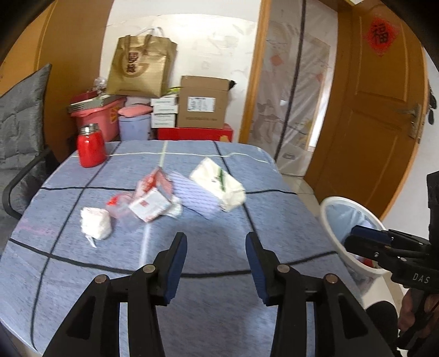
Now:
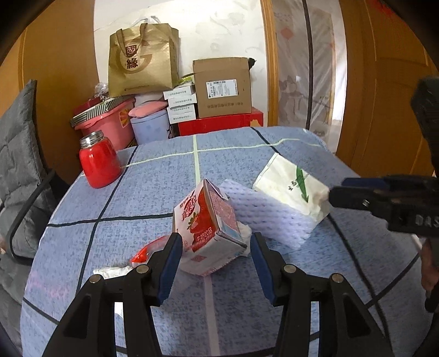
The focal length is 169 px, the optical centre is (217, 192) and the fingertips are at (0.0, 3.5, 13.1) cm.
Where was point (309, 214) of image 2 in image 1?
[222, 198]
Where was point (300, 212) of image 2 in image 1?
[216, 196]
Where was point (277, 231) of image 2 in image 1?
[197, 205]
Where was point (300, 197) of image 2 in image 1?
[219, 187]
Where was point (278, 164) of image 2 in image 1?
[208, 165]
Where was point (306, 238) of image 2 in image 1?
[218, 214]
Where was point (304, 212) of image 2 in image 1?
[219, 196]
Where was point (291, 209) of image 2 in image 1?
[209, 193]
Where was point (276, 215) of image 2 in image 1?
[198, 194]
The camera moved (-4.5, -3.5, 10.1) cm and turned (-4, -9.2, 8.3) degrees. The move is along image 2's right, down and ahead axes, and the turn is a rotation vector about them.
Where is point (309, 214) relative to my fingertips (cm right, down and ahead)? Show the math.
Match in image 1: (222, 198)
Lens distortion: too large to triangulate
Depth by eye ~ 15.2 cm
Right of the camera ~ 9.3 cm
Down from the camera ~ 2.2 cm
Offset = (right, down, depth) - fingertips = (9.3, 2.2, 15.2) - (0.0, 3.5, 13.1) = (9.3, -1.3, 2.1) cm
If I closed now, would that point be between the fingertips? no
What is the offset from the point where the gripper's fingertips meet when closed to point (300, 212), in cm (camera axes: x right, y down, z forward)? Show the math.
Match in image 1: (216, 196)
Lens distortion: too large to triangulate
Depth by eye ~ 14.9 cm
Right of the camera ~ 8.0 cm
Down from the camera ~ 2.0 cm
Offset = (right, down, depth) - fingertips = (8.0, 2.0, 14.9) - (0.0, 3.5, 13.1) = (8.0, -1.5, 1.8) cm
If I closed now, would that point be between the fingertips? no
